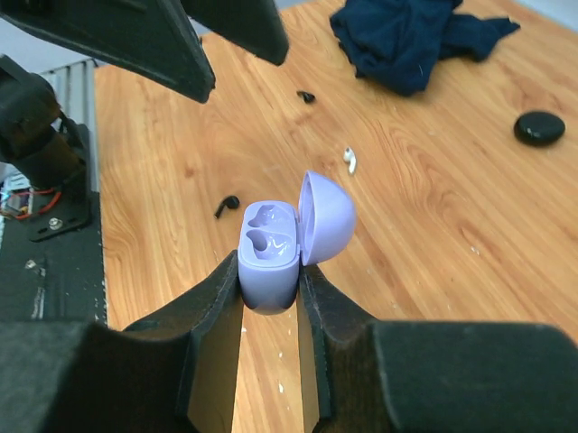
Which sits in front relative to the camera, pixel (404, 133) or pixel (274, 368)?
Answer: Pixel (274, 368)
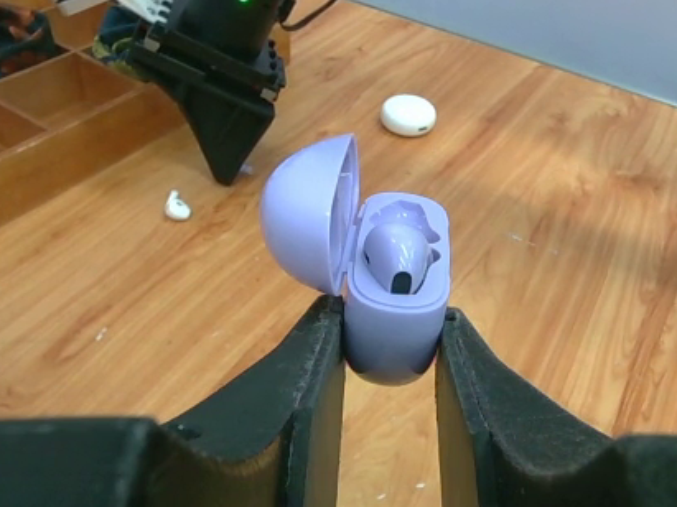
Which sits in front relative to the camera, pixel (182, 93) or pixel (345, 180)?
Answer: Pixel (345, 180)
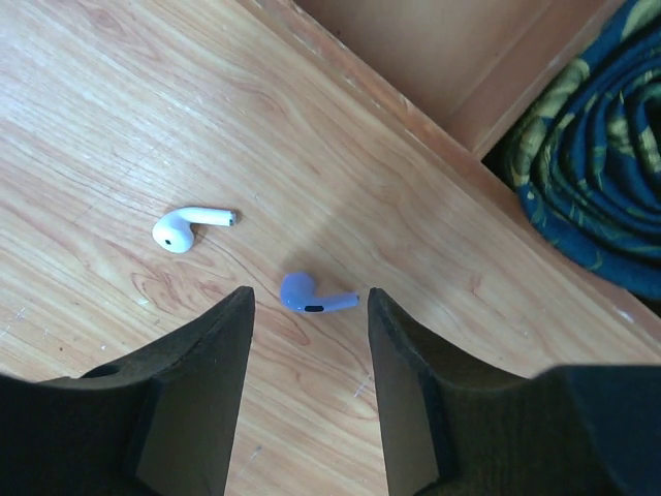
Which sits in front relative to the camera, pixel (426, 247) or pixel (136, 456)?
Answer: Pixel (136, 456)
